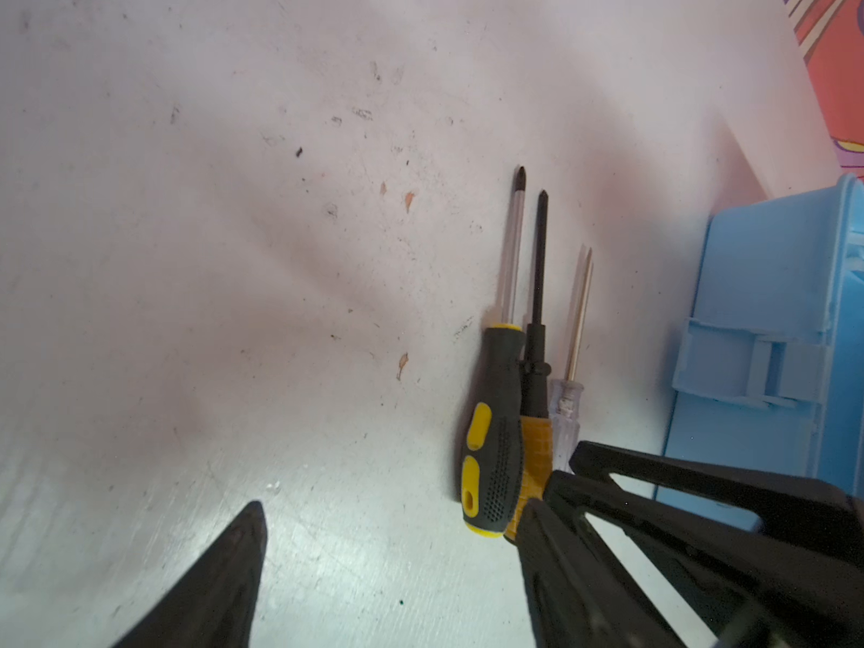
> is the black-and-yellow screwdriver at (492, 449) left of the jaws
no
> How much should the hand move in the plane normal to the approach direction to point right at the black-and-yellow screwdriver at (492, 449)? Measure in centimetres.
4.4 to the right, then 2.4 down
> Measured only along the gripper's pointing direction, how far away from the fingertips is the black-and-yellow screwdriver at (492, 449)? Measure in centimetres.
4.9
